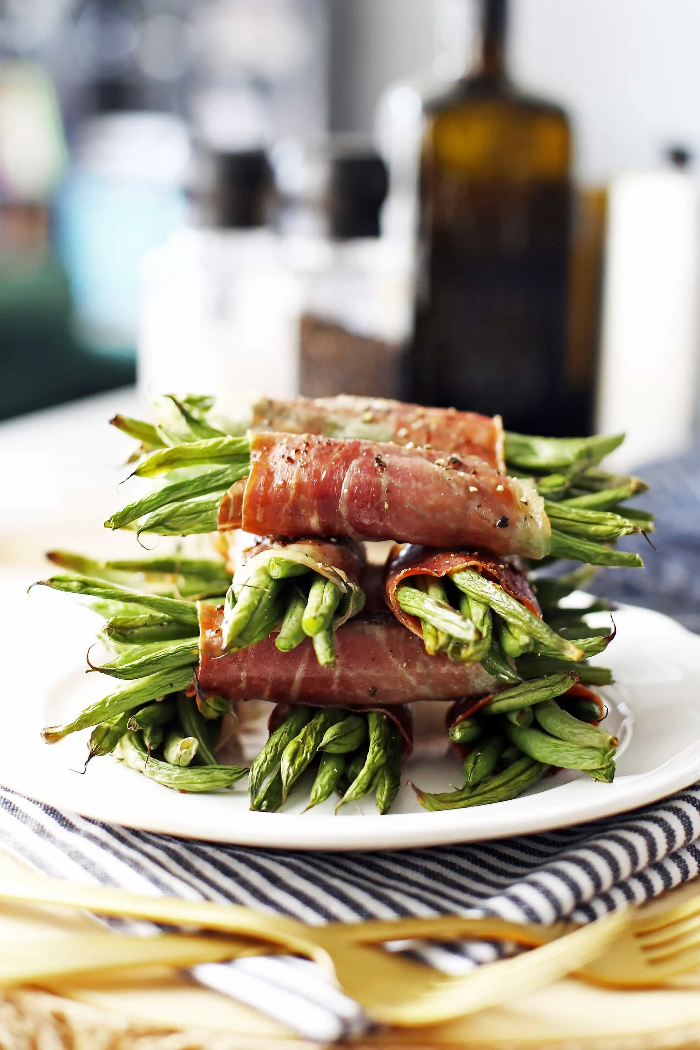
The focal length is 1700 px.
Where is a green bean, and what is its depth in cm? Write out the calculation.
Location: (122, 596)
Opposite edges: (40, 580), (195, 613)
Apparent size = sqrt((195 - 40)^2 + (613 - 580)^2) = 158 px
Physical size: about 3.7 cm
Depth = focal length * physical size / apparent size = 1700 * 3.7 / 158 = 39.8 cm
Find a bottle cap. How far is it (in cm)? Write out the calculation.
Location: (242, 189)
Opposite edges: (237, 228), (247, 149)
Apparent size = sqrt((247 - 237)^2 + (228 - 149)^2) = 80 px
Physical size: about 3.4 cm
Depth = focal length * physical size / apparent size = 1700 * 3.4 / 80 = 72.2 cm
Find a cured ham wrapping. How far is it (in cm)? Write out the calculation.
Location: (382, 496)
Opposite edges: (237, 483), (546, 518)
Apparent size = sqrt((546 - 237)^2 + (518 - 483)^2) = 311 px
Physical size: about 7.1 cm
Depth = focal length * physical size / apparent size = 1700 * 7.1 / 311 = 38.8 cm
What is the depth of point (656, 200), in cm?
82.2
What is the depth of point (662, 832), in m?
0.37
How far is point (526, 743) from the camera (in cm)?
38.4
